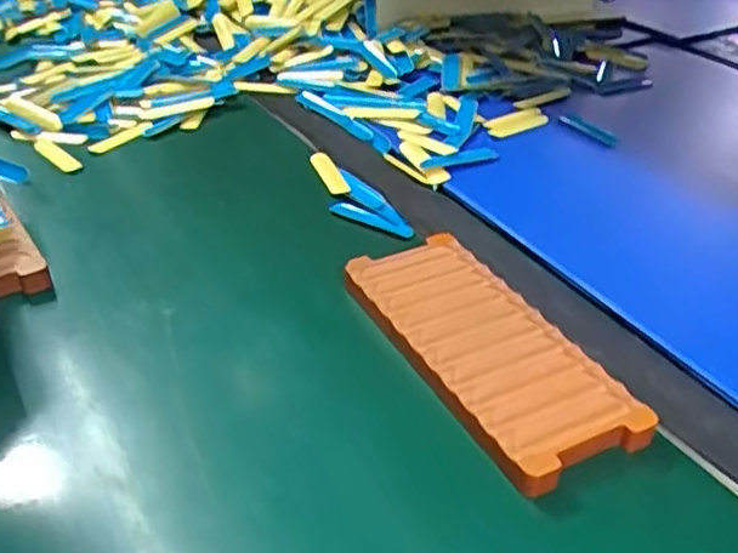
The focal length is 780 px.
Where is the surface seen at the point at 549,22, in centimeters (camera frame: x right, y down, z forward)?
(19.6, -27.7, 85.6)

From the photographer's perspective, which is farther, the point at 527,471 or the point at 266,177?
the point at 266,177

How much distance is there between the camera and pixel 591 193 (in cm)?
60.9

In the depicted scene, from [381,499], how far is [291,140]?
35.6 centimetres

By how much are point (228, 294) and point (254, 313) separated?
0.94 inches

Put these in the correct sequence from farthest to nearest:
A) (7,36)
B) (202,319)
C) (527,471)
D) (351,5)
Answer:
(7,36), (351,5), (202,319), (527,471)

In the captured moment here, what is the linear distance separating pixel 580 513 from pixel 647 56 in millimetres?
598

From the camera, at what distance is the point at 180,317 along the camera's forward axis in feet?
1.38

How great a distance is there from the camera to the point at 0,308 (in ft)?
1.45

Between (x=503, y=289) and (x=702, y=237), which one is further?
(x=702, y=237)

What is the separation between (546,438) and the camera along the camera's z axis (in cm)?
34.9

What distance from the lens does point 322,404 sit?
379 mm

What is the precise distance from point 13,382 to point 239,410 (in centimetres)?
12.9

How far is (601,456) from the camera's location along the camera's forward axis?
35.8 cm

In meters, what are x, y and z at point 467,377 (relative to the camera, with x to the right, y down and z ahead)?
(0.048, 0.049, 0.378)

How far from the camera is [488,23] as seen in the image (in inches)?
32.09

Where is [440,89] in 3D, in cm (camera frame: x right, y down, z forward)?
(6.4, -16.9, 70.5)

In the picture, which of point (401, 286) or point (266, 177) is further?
point (266, 177)

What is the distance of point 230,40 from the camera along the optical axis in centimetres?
85.8

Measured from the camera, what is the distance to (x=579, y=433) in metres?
0.35

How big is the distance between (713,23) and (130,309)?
2.737 feet

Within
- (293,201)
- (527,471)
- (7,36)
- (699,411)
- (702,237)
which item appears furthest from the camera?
(7,36)

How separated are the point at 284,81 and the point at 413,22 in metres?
0.18
